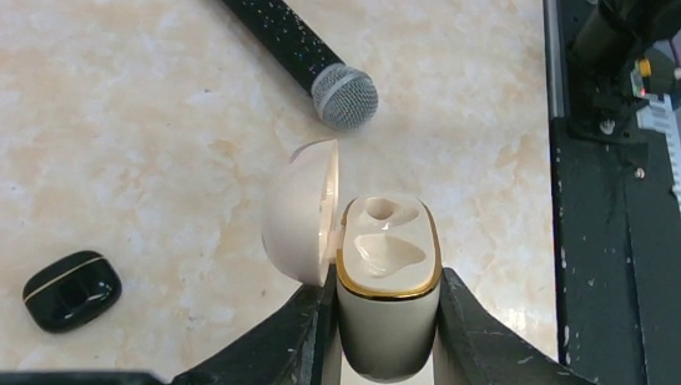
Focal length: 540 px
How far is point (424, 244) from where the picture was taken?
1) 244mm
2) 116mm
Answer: 2) 116mm
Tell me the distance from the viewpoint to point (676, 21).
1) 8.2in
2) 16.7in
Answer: 2) 16.7in
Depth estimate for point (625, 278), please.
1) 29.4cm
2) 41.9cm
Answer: 2) 41.9cm
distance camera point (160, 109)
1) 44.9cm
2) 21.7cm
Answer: 1) 44.9cm
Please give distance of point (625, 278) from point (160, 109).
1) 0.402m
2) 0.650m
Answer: 1) 0.402m
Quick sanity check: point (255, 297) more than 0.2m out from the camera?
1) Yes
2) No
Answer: 1) Yes
